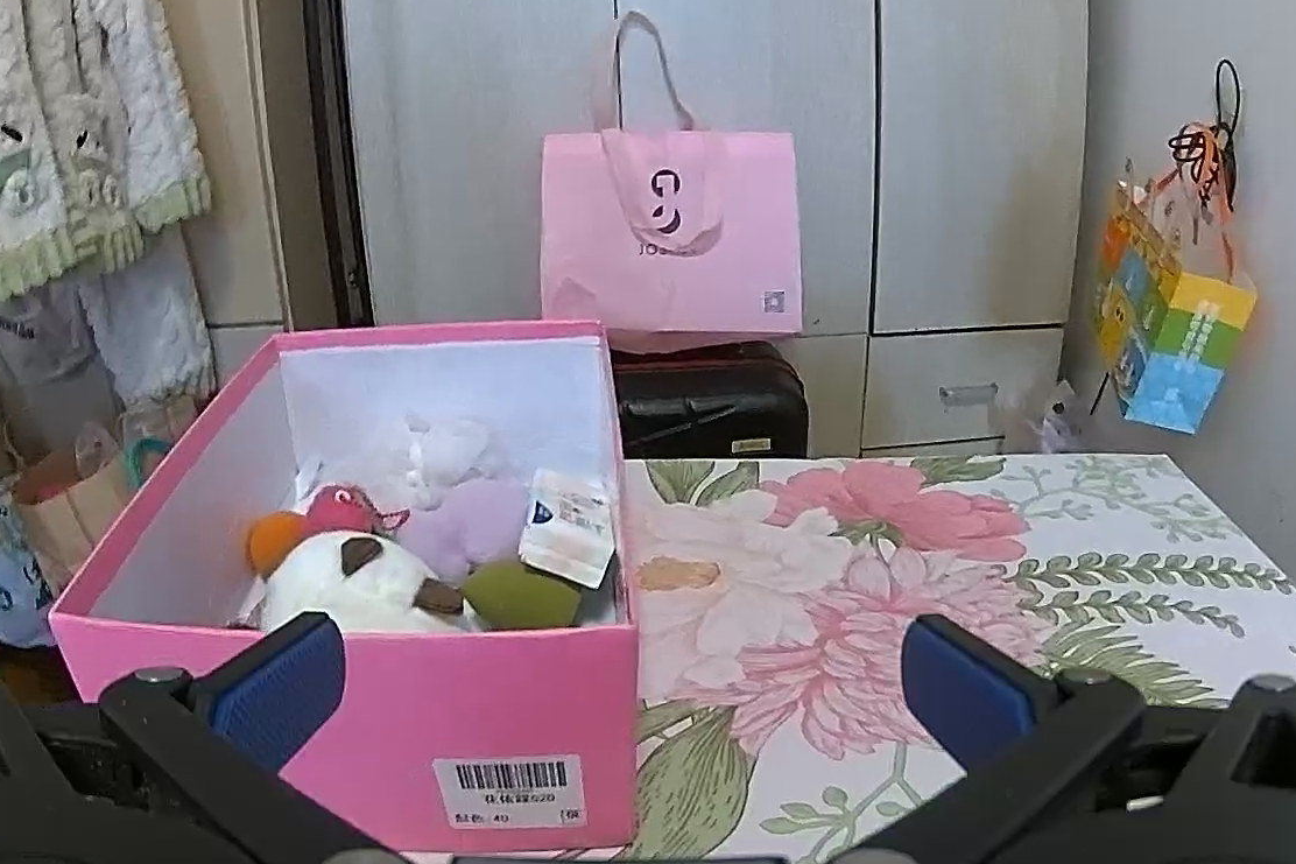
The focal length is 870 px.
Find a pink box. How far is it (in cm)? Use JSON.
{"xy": [167, 574], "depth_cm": 33.9}
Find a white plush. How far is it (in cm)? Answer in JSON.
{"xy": [373, 601], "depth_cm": 30.5}
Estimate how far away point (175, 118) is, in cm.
101.0
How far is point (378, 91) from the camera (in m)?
1.04
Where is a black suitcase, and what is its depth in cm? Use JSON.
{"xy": [730, 400], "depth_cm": 101.1}
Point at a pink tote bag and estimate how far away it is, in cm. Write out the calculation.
Location: (671, 237)
Opposite edges: (542, 185), (794, 176)
Apparent size = √((794 − 542)² + (185 − 176)²) = 252 px
True size ≈ 30.8 cm
Distance = focal length × true size / apparent size = 870 × 30.8 / 252 = 106.3 cm
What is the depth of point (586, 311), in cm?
102.3
